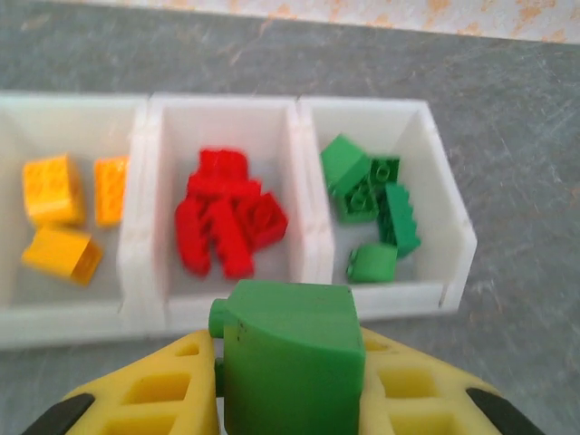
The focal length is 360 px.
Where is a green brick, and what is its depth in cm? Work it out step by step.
Location: (373, 260)
Endpoints: (349, 262), (395, 262)
Span in pixels = 395 - 349 = 46 px
Actual span ≈ 3.9 cm
Depth = focal length × actual span / span in pixels = 360 × 3.9 / 46 = 30.5 cm
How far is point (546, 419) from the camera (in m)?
0.29
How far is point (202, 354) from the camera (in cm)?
7.8
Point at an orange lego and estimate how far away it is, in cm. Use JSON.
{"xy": [110, 169], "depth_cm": 32.6}
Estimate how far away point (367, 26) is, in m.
0.49
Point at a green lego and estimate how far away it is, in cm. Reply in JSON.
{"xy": [294, 344], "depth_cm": 6.3}
